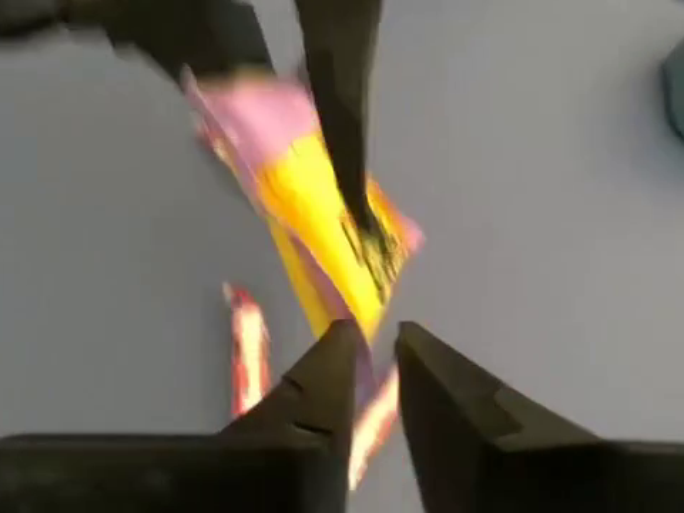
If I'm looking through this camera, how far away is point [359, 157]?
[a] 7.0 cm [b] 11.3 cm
[b]
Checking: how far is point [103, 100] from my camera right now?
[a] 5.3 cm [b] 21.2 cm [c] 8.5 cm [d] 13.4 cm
[b]
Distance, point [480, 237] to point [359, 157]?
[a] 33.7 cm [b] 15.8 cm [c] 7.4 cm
[b]
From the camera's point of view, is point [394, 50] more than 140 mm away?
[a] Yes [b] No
[a]
